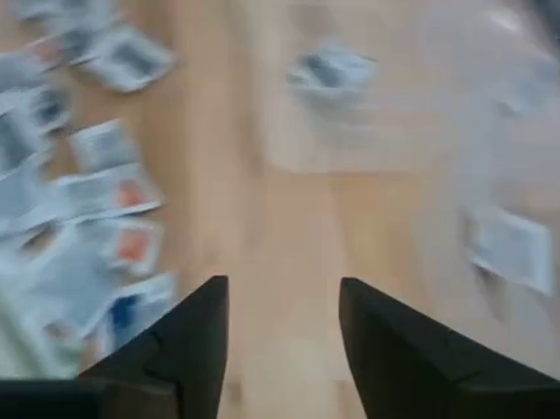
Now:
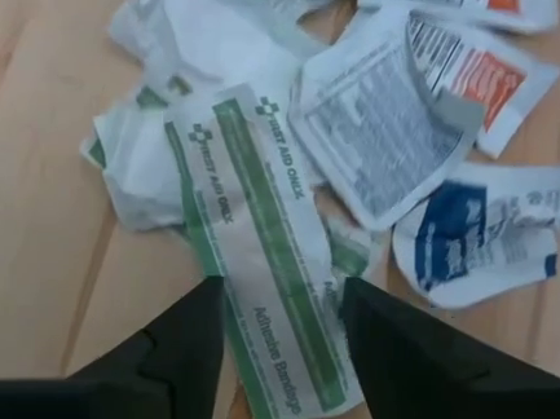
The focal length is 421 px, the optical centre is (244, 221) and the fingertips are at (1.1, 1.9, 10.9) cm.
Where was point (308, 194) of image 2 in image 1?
[37, 332]
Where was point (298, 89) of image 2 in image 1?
[24, 282]
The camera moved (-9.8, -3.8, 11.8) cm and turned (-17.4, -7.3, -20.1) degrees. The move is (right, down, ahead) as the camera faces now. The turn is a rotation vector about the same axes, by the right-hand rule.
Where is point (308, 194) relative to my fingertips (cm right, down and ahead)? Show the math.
Match in image 1: (37, 332)
Lens distortion: small
Corrected for the turn = (37, 332) rotated by (17.4, 7.3, 20.1) degrees = (99, 138)
Parallax in x = 99 − 308 = -209 px
Pixels from centre = 99 − 244 = -145 px
Depth = (focal length × move right − pixels from centre × move ahead) / parallax = (421 × (-9.8) − (-145) × 11.8) / (-209) = (-4125.8 − (-1711)) / (-209) = -2414.8 / (-209) = 11.6 cm
Right of the camera = (x − centre x) × depth / focal length = (308 − 244) × 11.6 / 421 = 1.8 cm
Down from the camera = (y − centre y) × depth / focal length = (194 − 221) × 11.6 / 421 = -0.7 cm
Offset = (right, down, depth) − fingertips = (1.8, -0.7, 11.6) − (1.1, 1.9, 10.9) = (0.7, -2.6, 0.7) cm
Would closing now pinch that exact spot? no
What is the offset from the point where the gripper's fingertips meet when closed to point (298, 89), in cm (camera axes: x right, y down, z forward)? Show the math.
Match in image 1: (24, 282)
Lens distortion: small
Corrected for the turn = (24, 282) rotated by (17.4, 7.3, 20.1) degrees = (97, 87)
Parallax in x = 97 − 298 = -201 px
Pixels from centre = 97 − 244 = -147 px
Depth = (focal length × move right − pixels from centre × move ahead) / parallax = (421 × (-9.8) − (-147) × 11.8) / (-201) = (-4125.8 − (-1734.6)) / (-201) = -2391.2 / (-201) = 11.9 cm
Right of the camera = (x − centre x) × depth / focal length = (298 − 244) × 11.9 / 421 = 1.5 cm
Down from the camera = (y − centre y) × depth / focal length = (89 − 221) × 11.9 / 421 = -3.7 cm
Offset = (right, down, depth) − fingertips = (1.5, -3.7, 11.9) − (1.1, 1.9, 10.9) = (0.4, -5.6, 1.0) cm
Would closing now pinch that exact spot? no
